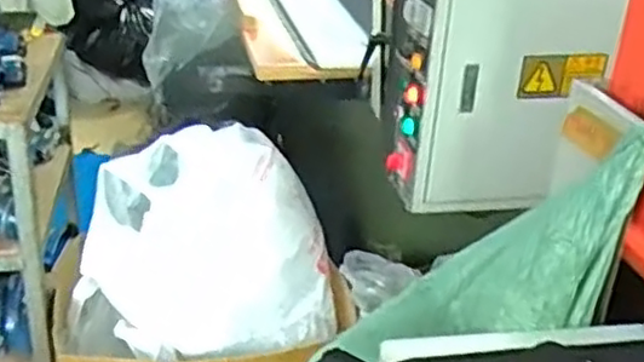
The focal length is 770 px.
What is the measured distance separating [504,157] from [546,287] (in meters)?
0.597

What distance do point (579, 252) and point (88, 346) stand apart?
1118 mm

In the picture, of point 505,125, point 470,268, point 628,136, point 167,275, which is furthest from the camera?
point 167,275

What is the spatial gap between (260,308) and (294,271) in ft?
0.374

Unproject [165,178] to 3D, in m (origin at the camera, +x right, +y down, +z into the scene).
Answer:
(-0.350, -0.005, 1.696)

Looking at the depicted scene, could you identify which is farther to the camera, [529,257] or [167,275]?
[167,275]

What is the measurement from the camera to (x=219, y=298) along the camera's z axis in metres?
1.532

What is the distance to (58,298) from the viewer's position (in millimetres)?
1591

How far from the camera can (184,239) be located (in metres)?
1.554

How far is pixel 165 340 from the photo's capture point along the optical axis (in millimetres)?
1502

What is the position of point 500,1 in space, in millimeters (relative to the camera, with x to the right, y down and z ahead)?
(287, -289, 1259)

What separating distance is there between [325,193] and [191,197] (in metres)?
0.712

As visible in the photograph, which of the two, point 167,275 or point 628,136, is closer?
point 628,136

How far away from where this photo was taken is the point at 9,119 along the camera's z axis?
1380 mm

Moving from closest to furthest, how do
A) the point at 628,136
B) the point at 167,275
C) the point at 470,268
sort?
the point at 628,136, the point at 470,268, the point at 167,275

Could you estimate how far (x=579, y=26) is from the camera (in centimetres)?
130.0

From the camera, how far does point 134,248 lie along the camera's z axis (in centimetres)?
155.3

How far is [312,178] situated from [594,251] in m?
1.413

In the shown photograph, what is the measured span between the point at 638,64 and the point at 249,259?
0.894m

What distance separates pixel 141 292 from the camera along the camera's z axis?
5.062 ft

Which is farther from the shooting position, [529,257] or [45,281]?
[45,281]

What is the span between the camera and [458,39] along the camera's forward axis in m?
1.281

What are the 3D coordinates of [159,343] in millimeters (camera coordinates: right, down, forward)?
(-321, 320, 1497)
